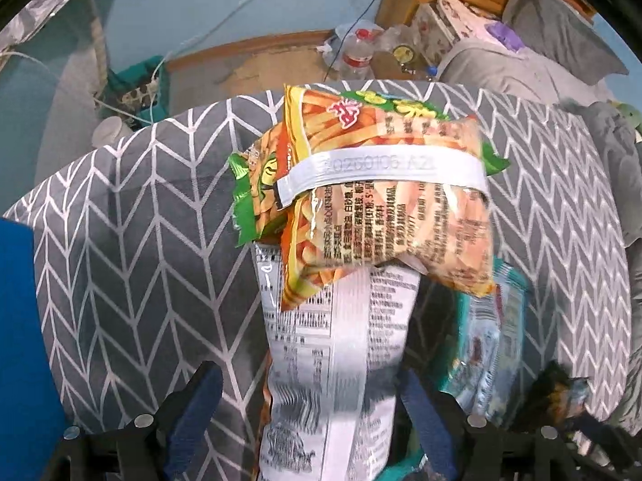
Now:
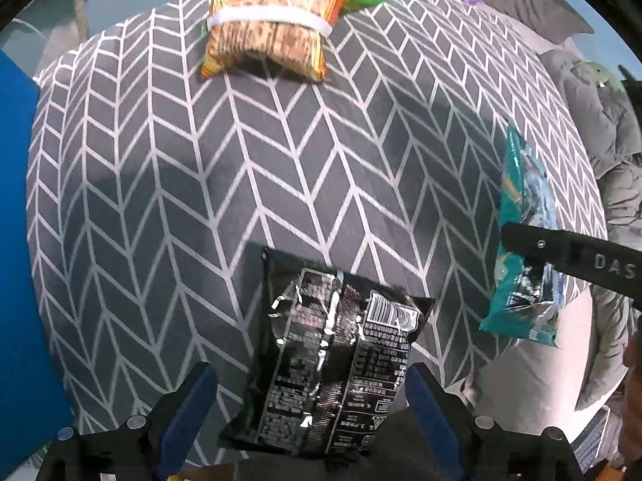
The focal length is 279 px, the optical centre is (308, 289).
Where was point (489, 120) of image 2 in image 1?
[548, 321]
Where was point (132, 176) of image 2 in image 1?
hidden
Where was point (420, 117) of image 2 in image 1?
hidden
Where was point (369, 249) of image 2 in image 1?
out of view
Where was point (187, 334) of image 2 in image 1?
out of view
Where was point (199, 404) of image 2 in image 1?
on the gripper
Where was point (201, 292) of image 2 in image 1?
out of view
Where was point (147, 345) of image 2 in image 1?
out of view
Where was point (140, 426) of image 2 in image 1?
on the gripper
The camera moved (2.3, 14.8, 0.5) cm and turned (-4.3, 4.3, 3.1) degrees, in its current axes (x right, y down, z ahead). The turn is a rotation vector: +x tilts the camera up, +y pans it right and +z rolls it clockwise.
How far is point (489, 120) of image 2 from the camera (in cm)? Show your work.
In image 1: (548, 321)
Lens distortion: too large to triangulate
Depth by eye ≈ 16.8 cm
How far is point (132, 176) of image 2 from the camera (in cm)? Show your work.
In image 1: hidden, so can't triangulate
Depth by eye ≈ 13.5 cm
